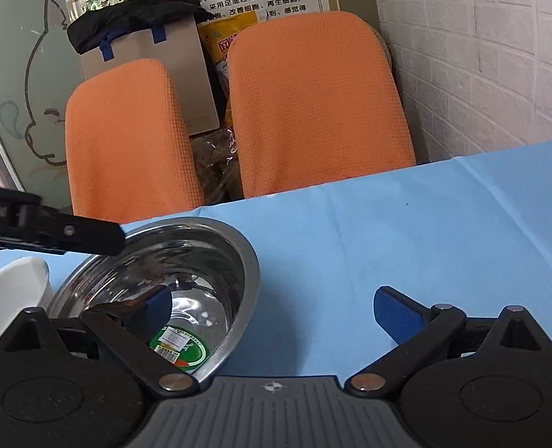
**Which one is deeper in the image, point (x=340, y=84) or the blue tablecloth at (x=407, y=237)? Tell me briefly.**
The more distant is point (x=340, y=84).

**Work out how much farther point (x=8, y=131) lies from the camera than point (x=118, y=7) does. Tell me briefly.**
362 millimetres farther.

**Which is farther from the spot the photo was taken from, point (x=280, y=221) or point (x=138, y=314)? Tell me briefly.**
That's point (x=280, y=221).

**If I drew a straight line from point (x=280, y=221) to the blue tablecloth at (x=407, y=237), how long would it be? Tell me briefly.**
Close to 105 millimetres.

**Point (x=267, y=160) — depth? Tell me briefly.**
It's about 716 millimetres away.

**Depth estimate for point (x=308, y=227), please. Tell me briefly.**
263 millimetres, roughly.

